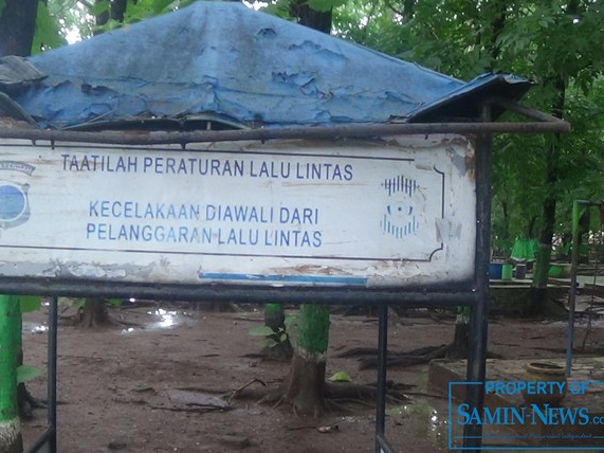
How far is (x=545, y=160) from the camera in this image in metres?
12.6

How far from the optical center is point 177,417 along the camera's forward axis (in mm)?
7695

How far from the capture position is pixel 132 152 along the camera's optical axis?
9.34 feet

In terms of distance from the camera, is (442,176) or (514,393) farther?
(514,393)

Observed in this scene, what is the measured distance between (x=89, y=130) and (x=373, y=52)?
130cm

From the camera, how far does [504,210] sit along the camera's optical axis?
25.0 m

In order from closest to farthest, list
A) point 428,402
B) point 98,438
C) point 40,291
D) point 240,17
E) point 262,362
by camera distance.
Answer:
point 40,291 < point 240,17 < point 98,438 < point 428,402 < point 262,362

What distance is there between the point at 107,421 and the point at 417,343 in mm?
6411

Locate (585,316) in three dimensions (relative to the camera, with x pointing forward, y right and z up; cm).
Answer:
(1607, 600, -191)

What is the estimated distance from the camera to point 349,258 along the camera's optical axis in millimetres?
2869

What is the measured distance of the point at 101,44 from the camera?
10.4ft

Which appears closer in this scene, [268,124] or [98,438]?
[268,124]

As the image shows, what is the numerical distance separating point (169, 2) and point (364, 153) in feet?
8.63

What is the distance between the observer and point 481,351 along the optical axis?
291cm

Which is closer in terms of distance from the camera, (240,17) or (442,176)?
(442,176)

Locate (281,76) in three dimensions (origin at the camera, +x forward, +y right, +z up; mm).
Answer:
(3077, -82, 611)

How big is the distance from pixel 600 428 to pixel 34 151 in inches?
219

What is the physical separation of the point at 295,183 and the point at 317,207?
0.13 meters

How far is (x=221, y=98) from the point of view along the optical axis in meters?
2.87

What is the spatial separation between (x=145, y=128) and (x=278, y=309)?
24.8 feet

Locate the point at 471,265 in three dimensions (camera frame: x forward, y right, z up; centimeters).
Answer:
(292, 65, -15)

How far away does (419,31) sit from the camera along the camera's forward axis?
8.64 m

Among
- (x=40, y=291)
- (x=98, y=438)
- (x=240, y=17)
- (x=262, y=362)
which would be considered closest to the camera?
(x=40, y=291)
